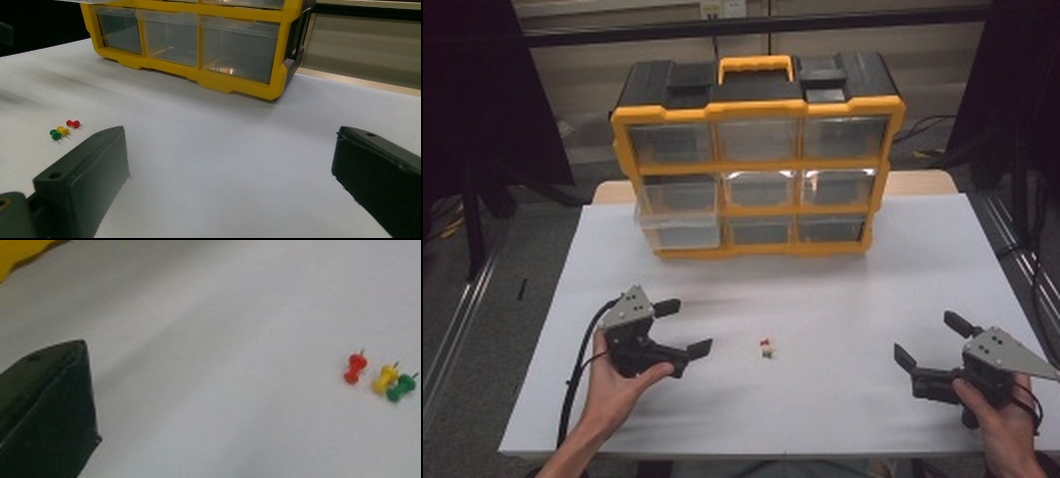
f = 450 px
Tell me: point (347,428) or point (73,383), which is nearer the camera?
point (73,383)
the red pin located at (355,368) further than 400 millimeters from cam
Answer yes or no.
No.
what is distance between point (73,383) and the yellow pin located at (382,381)
I need it in mm. Number only.
159
